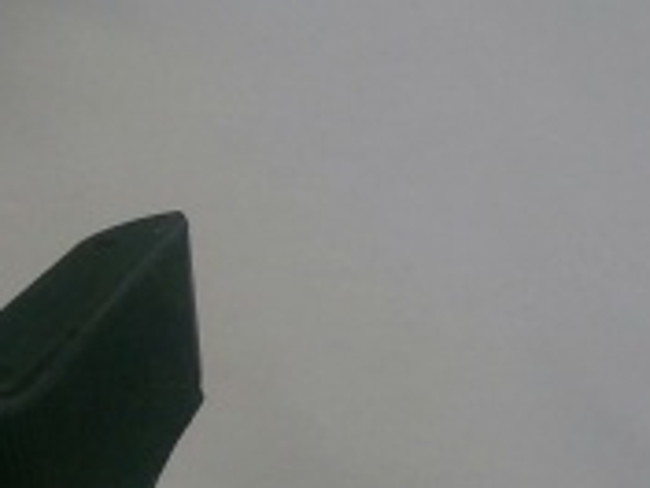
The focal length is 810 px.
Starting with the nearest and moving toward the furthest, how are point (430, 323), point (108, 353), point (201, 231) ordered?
point (108, 353) < point (430, 323) < point (201, 231)

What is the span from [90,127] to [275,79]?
7.4cm

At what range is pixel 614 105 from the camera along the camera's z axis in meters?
0.320

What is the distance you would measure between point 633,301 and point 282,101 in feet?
0.504

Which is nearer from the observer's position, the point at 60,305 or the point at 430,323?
the point at 60,305

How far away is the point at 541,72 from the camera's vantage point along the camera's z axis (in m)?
0.338

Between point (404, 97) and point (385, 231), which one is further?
point (404, 97)

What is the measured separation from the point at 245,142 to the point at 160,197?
0.041 m

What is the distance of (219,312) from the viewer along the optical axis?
0.782ft

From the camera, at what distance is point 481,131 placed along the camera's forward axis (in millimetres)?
305

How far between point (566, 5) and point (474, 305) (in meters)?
0.213

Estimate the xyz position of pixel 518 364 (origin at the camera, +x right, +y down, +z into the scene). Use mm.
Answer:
(55, 34, 224)

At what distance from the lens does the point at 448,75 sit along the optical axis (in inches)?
13.10

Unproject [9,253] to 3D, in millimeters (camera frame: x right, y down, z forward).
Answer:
(-94, 2, 256)

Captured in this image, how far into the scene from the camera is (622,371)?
0.222 m

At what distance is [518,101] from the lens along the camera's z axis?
32.0cm

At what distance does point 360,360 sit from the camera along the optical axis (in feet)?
0.739

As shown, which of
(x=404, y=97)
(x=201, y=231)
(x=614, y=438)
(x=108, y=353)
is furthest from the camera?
(x=404, y=97)

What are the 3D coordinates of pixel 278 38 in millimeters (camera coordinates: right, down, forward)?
(-19, -90, 353)

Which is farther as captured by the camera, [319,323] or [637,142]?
[637,142]

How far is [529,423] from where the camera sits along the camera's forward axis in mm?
210

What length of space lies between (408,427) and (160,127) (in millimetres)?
153

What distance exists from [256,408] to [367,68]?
0.172 m
